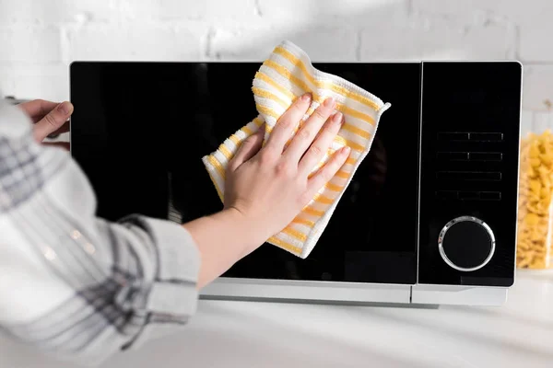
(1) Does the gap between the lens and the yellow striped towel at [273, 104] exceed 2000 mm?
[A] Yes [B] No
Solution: [B]
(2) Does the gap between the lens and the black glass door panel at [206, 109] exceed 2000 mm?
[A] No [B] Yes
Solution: [A]
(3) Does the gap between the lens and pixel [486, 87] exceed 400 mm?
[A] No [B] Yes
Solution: [B]
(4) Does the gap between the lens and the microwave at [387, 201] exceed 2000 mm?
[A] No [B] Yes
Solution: [A]
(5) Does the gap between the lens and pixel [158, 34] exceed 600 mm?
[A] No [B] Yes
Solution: [B]
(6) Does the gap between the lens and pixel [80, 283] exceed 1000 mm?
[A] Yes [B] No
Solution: [B]
